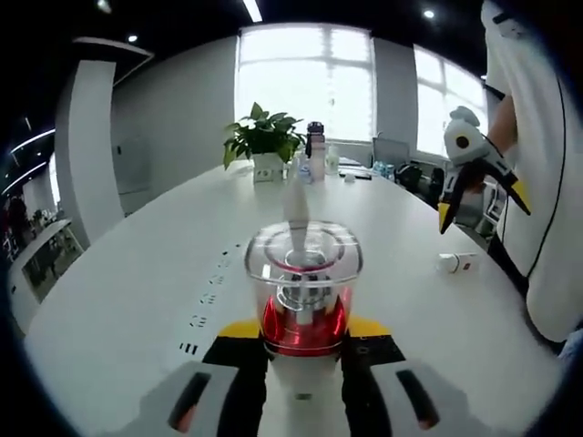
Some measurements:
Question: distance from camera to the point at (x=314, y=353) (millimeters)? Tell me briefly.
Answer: Roughly 75 mm.

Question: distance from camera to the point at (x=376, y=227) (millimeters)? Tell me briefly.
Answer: Roughly 433 mm.

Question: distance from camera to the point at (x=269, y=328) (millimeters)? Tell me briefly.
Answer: Roughly 75 mm.

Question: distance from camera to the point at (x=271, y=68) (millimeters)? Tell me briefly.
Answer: Roughly 1690 mm.

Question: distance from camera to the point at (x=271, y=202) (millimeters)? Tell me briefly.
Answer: Roughly 585 mm.

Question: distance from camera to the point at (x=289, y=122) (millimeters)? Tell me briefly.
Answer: Roughly 793 mm.

